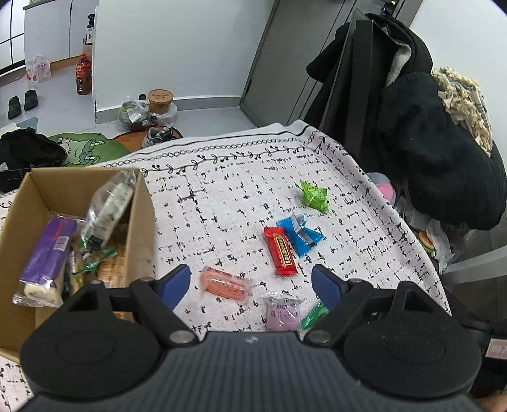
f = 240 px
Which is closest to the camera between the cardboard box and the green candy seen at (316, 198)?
cardboard box
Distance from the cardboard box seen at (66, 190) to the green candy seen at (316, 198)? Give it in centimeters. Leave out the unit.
34.6
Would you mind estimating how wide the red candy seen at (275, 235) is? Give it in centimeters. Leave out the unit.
2.5
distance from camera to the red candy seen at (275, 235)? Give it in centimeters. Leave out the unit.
30.9
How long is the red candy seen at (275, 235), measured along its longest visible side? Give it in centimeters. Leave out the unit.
6.8
